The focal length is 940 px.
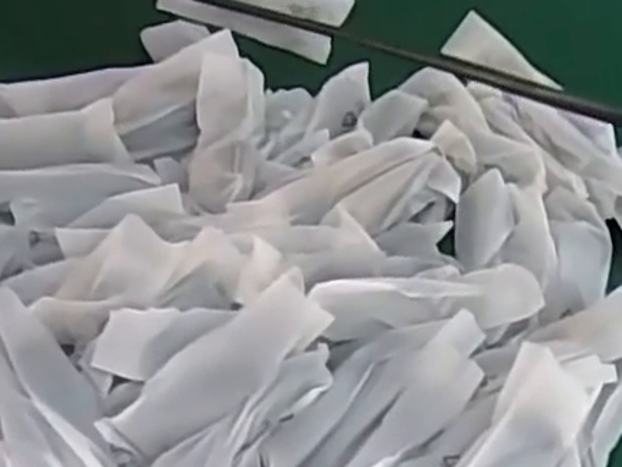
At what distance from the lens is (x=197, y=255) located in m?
0.521

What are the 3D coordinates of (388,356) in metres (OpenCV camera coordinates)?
(0.044, 0.071, 0.538)

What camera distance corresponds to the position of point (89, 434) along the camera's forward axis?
52.8 cm

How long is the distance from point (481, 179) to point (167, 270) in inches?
9.40

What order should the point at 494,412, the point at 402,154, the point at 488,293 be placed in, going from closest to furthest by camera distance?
the point at 494,412, the point at 488,293, the point at 402,154

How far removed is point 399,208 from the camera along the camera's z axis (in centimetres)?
61.1

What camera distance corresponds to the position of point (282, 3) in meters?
0.779

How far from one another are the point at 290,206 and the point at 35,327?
172 mm

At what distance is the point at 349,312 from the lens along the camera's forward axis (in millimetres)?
545

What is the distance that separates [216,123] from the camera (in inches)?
26.09

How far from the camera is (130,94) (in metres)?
0.679

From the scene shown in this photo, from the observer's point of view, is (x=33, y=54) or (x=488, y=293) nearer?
(x=488, y=293)

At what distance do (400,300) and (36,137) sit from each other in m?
0.276

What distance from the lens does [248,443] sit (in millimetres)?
521

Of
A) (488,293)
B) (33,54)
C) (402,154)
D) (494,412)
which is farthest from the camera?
(33,54)

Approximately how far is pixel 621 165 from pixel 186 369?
337 mm

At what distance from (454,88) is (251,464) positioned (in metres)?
0.336

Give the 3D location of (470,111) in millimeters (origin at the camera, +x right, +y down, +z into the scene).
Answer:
(117, -89, 691)

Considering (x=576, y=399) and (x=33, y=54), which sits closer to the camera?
(x=576, y=399)

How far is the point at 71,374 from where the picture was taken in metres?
0.556

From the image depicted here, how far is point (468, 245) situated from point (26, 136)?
31.2cm

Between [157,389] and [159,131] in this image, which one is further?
[159,131]

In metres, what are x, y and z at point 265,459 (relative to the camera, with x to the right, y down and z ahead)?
(-0.025, 0.126, 0.521)
